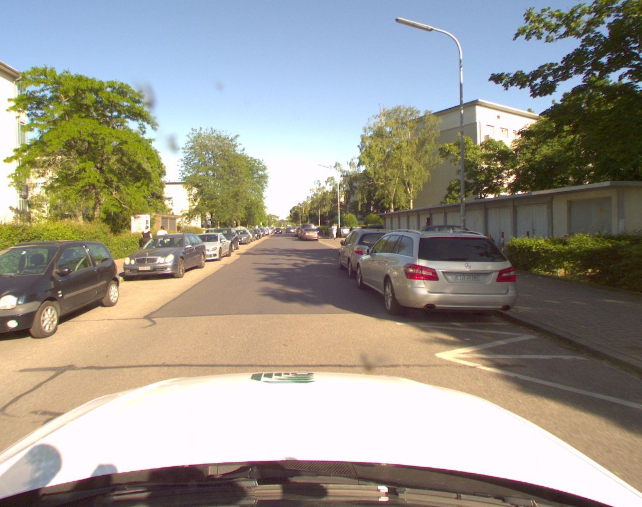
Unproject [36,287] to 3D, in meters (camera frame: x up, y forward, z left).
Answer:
(-0.51, 5.32, 4.26)

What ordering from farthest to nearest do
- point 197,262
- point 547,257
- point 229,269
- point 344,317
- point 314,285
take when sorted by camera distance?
point 197,262, point 229,269, point 547,257, point 314,285, point 344,317

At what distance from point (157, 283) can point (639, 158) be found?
84.7 ft

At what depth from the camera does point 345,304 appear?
7.83m

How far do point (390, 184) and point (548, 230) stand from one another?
33635 millimetres

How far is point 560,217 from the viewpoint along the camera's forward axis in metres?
17.6

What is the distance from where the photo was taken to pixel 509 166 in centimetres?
3390

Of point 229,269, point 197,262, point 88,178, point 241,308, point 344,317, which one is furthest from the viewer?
point 88,178

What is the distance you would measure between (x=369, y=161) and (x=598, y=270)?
38.6 m

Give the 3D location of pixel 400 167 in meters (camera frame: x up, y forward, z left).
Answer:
(10.87, 49.73, -9.62)

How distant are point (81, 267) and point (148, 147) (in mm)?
18111

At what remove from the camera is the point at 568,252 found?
1026cm

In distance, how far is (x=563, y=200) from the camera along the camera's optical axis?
17359 mm

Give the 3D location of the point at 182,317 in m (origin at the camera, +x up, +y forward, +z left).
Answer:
(-1.12, 6.63, 2.49)

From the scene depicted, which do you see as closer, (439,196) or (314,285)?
(314,285)

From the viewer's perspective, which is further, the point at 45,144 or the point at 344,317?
the point at 45,144

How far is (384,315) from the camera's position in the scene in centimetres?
685

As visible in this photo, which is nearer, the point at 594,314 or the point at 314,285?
the point at 594,314

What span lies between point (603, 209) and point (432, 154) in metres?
41.0

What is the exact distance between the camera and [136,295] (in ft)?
29.7

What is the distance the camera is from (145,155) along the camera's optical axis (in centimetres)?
2181

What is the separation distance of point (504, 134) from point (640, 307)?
171 feet

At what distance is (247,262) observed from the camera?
55.8ft
